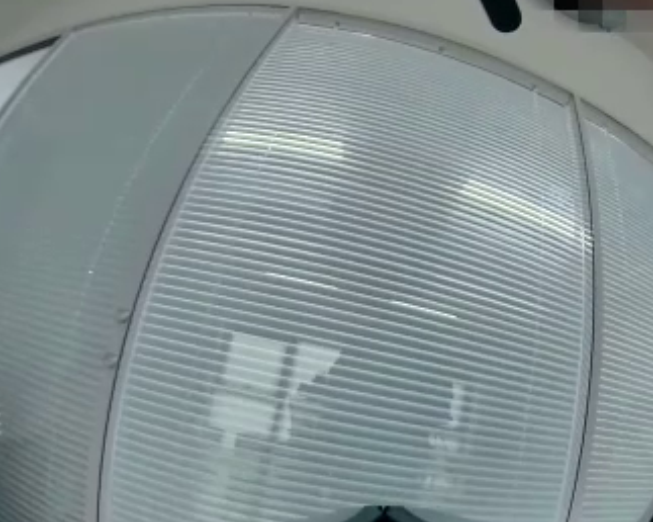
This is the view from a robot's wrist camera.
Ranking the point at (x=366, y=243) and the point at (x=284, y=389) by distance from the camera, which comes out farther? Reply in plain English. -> My answer is the point at (x=366, y=243).
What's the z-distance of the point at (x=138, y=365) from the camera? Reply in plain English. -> It's roughly 0.590 m from the lens.
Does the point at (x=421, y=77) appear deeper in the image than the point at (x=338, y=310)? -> Yes
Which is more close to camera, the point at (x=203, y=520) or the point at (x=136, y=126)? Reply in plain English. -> The point at (x=203, y=520).
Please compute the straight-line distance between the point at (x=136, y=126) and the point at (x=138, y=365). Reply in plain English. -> approx 0.676 m
